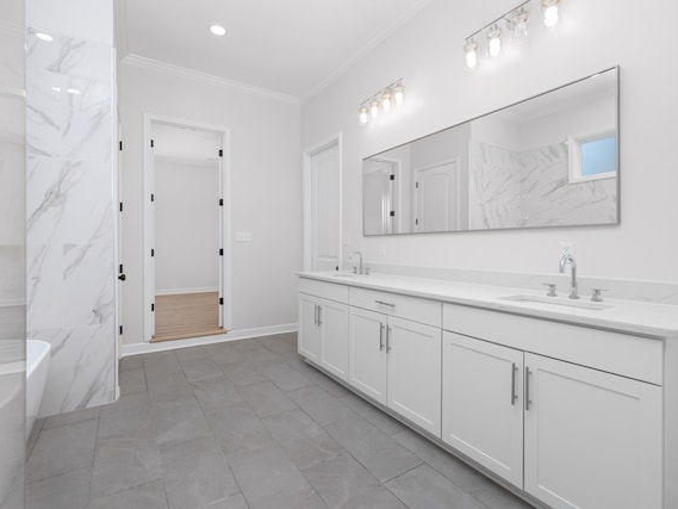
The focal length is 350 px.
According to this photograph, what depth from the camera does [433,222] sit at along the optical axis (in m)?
2.58

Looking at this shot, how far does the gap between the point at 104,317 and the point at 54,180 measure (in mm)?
950

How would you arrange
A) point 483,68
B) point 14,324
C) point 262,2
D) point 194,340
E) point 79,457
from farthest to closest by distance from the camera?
point 194,340
point 262,2
point 483,68
point 79,457
point 14,324

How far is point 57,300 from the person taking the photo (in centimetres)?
228

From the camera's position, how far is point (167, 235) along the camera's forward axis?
286 inches

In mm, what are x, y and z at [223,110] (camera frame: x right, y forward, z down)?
(-1309, 3990, -1633)

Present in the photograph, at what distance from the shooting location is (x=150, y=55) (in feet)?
11.3

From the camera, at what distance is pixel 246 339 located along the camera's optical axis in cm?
403

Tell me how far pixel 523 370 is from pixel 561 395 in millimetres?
153

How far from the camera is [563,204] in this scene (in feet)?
5.92

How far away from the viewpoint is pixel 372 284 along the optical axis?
230 centimetres

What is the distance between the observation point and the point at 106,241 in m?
2.40

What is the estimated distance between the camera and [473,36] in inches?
88.6

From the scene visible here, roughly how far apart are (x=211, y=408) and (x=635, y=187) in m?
2.62

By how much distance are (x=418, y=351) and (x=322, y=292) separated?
1124 mm

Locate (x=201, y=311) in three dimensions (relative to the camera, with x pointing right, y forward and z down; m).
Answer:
(-2.04, 5.25, 0.85)

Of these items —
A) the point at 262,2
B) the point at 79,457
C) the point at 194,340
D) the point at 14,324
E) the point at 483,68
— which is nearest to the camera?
the point at 14,324

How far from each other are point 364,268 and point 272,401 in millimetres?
1440

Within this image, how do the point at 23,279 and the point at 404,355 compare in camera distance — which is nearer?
the point at 23,279

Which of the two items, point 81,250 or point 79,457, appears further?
point 81,250

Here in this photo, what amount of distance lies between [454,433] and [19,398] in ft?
5.71

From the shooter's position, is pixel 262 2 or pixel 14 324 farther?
pixel 262 2

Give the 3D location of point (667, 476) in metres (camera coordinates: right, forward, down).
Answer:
(1.00, 1.07, 0.67)
